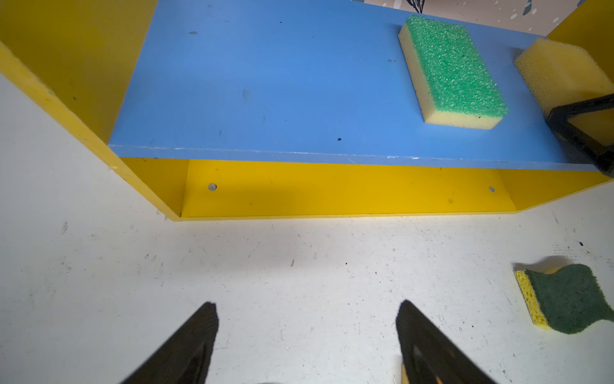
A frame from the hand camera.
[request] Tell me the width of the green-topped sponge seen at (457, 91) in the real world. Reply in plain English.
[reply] Around 74 millimetres, I'd say.
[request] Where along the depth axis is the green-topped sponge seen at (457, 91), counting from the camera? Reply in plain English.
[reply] The depth is 183 millimetres.
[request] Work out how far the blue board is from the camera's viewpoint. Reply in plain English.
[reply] 174 millimetres.
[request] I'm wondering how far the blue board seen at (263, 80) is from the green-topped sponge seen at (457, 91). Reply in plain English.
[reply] Close to 163 millimetres.
